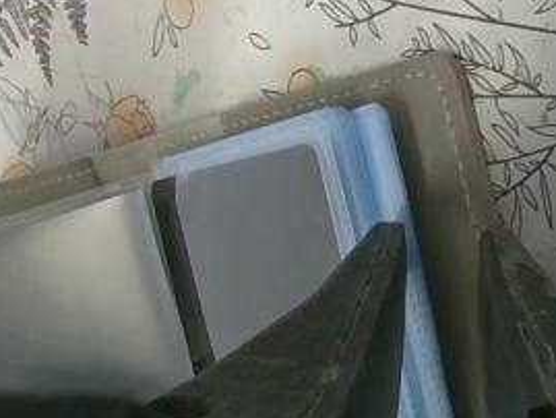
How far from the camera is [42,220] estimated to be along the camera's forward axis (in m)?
0.212

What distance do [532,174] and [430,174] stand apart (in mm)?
19

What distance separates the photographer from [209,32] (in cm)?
19.1

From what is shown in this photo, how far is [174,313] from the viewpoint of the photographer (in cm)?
20.0

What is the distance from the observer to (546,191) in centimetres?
14.2

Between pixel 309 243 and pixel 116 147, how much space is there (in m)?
0.074

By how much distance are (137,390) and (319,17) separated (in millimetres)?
97

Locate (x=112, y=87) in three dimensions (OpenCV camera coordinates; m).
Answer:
(-0.038, -0.029, 0.220)

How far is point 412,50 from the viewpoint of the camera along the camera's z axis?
0.508 ft

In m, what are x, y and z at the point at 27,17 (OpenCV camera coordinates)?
(-0.062, -0.049, 0.238)

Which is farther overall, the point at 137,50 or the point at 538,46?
the point at 137,50

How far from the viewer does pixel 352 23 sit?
0.163 metres

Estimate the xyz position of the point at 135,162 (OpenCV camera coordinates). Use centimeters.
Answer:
(-3.2, -1.1, 21.5)

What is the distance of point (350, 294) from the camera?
0.111 metres

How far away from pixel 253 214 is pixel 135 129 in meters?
0.054

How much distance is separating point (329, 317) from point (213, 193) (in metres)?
0.082

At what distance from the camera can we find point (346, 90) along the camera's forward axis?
0.167 meters

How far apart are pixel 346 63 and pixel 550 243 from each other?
0.052 m

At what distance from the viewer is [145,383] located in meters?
0.212
